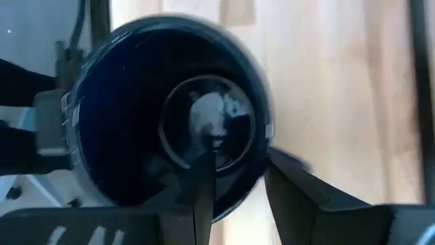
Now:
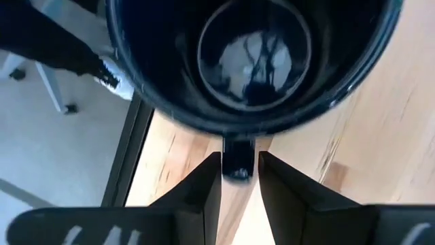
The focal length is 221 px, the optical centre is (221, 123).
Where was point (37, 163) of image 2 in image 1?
out of view
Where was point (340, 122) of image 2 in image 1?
hidden
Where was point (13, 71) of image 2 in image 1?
[9, 192]
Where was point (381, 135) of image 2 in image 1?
[300, 139]
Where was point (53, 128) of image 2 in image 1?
hidden
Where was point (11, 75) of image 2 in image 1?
[7, 197]
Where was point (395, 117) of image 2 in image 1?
[302, 121]
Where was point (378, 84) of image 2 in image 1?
[278, 102]
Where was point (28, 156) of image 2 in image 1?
out of view
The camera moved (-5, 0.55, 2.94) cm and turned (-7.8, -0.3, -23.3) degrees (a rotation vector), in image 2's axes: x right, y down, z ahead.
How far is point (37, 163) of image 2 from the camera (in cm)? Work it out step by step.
Match in image 1: out of view, so can't triangulate
Depth ≈ 113.2 cm
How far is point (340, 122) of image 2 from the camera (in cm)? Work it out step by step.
Match in image 1: hidden, so can't triangulate
Depth ≈ 15.2 cm
